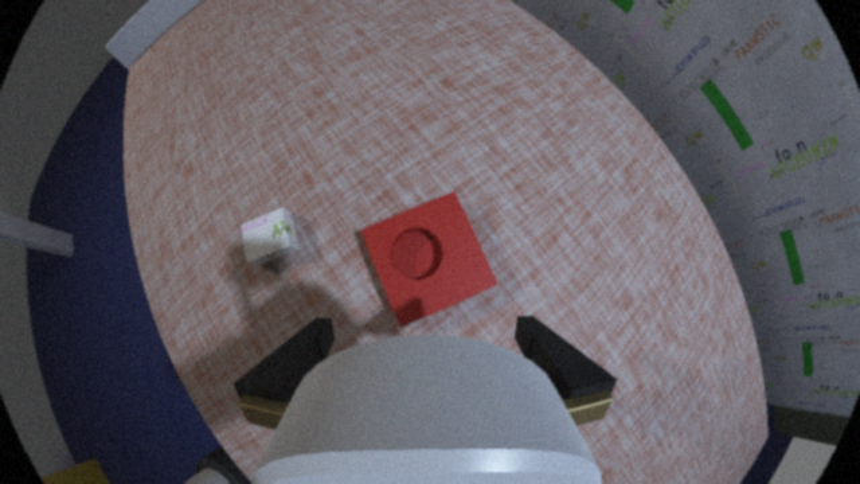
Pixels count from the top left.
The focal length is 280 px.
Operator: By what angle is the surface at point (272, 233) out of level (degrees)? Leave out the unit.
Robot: 0
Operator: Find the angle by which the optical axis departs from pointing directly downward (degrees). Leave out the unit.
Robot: 11
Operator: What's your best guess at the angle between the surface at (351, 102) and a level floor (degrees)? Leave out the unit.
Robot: 0
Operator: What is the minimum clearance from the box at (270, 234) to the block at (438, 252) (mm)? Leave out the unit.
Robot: 75
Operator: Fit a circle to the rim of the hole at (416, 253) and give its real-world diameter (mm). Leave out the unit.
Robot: 48
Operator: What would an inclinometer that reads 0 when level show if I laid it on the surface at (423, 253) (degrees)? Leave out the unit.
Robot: 0
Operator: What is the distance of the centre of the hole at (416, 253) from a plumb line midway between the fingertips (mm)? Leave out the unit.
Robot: 56
